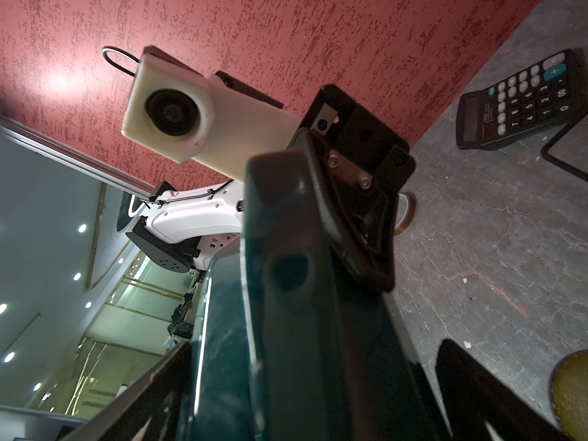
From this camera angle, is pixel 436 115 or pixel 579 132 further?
pixel 436 115

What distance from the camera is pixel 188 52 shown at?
54.0cm

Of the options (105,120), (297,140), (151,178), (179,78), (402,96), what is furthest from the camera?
(151,178)

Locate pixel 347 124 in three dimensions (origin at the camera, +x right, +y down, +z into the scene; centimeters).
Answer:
(3.0, -5.1, 13.6)

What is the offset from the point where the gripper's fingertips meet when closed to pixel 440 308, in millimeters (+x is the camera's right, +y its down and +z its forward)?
(212, 75, 260)

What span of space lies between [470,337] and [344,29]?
0.56 meters

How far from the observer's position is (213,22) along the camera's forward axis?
507 mm

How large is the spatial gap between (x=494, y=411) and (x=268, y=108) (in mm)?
145

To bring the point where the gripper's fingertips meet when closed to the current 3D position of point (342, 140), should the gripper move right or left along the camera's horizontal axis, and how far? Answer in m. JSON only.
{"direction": "right", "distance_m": 0.022}

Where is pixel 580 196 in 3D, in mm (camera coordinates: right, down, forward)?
(325, -26, 255)

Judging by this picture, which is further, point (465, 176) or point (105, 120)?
point (105, 120)

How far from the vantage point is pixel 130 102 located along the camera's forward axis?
0.11 meters

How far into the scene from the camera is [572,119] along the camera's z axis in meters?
0.28

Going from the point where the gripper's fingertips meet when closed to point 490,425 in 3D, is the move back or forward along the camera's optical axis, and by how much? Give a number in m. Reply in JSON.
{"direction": "back", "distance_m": 0.034}

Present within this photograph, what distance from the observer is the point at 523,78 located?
35.0 centimetres

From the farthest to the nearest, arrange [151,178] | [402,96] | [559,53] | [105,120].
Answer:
[151,178] > [105,120] > [402,96] > [559,53]

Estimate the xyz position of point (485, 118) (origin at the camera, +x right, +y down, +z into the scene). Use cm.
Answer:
(31.6, -15.8, 38.0)

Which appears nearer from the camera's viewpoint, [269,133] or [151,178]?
[269,133]

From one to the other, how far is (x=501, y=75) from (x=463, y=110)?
0.319 feet

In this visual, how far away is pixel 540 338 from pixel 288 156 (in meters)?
0.35

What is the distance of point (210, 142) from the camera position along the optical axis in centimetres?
13.0

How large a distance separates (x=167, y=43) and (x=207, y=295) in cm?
62.8

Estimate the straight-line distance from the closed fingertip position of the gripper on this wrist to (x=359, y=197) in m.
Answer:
0.07

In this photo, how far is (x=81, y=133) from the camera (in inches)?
26.13

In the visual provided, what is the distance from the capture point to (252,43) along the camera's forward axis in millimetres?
522

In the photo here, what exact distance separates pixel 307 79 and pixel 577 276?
54.6cm

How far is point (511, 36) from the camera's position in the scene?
42.5 cm
